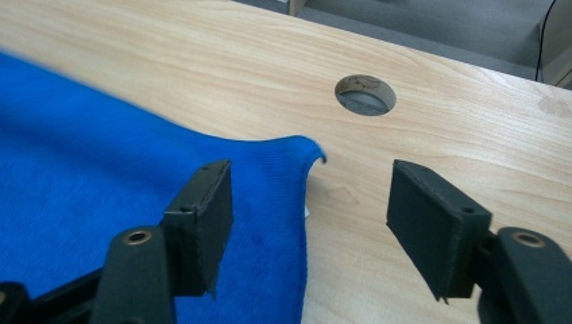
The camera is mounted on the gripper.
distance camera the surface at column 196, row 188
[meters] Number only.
0.081
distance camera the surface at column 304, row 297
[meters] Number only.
0.148
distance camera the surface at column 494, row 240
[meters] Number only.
0.066
